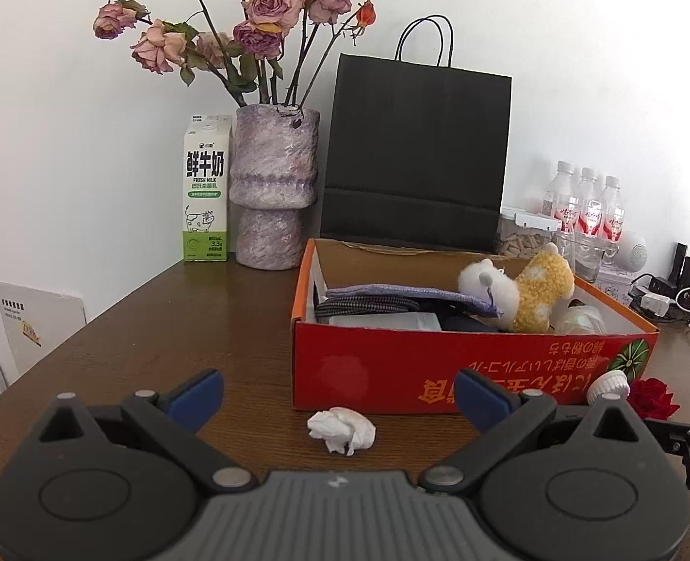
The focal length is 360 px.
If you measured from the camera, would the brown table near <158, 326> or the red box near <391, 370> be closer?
The red box.
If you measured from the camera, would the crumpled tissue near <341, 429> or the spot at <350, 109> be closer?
The crumpled tissue near <341, 429>.
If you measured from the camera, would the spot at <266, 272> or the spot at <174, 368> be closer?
The spot at <174, 368>.
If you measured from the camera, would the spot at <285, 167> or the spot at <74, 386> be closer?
The spot at <74, 386>.
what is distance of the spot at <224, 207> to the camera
530 mm.
